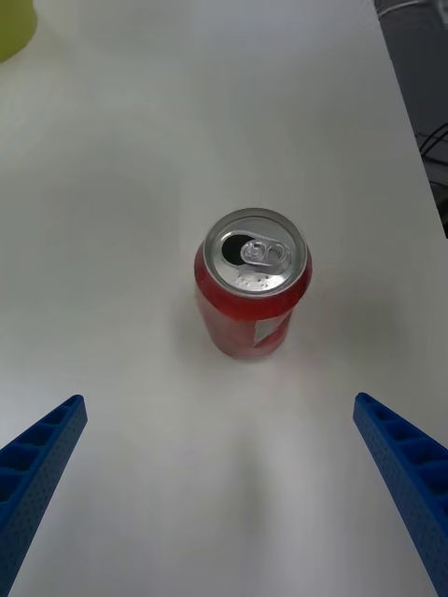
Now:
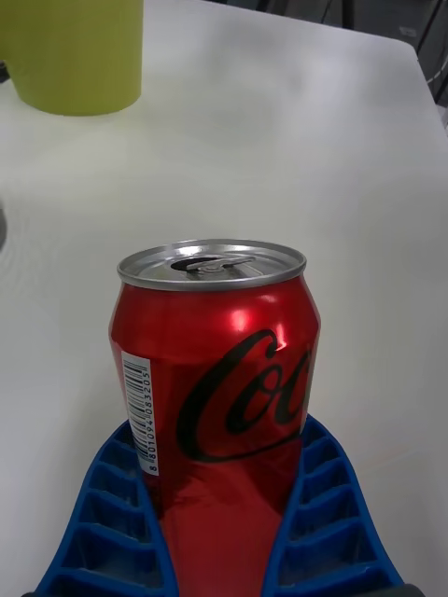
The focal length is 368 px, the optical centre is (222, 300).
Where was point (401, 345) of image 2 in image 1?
[323, 208]
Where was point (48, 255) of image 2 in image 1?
[20, 218]
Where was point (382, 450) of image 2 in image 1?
[312, 292]
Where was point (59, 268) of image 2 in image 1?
[33, 226]
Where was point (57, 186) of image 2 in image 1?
[0, 151]
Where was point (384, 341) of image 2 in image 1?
[308, 209]
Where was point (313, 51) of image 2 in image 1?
out of view
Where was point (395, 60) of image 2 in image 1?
out of view
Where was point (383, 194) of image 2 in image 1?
[297, 62]
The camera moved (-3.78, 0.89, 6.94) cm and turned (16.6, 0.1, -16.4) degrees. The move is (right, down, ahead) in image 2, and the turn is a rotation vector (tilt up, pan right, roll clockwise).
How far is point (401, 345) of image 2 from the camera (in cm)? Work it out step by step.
Same point in image 1: (323, 208)
Lens distortion: small
Corrected for the turn = (323, 208) rotated by (-16.6, -0.1, 16.4) degrees = (327, 346)
Shift in x = 327 - 401 = -74 px
Pixels from centre = 327 - 222 = 105 px
Depth = (focal length * move right - pixels from centre * move ahead) / shift = (368 * (-3.78) - 105 * 6.94) / (-74) = (-1391.04 - 728.7) / (-74) = -2119.74 / (-74) = 28.6 cm
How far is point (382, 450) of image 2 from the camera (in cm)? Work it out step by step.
Same point in image 1: (312, 292)
Lens distortion: small
Corrected for the turn = (312, 292) rotated by (-16.6, -0.1, 16.4) degrees = (298, 427)
Shift in x = 298 - 382 = -84 px
Pixels from centre = 298 - 222 = 76 px
Depth = (focal length * move right - pixels from centre * move ahead) / shift = (368 * (-3.78) - 76 * 6.94) / (-84) = (-1391.04 - 527.44) / (-84) = -1918.48 / (-84) = 22.8 cm
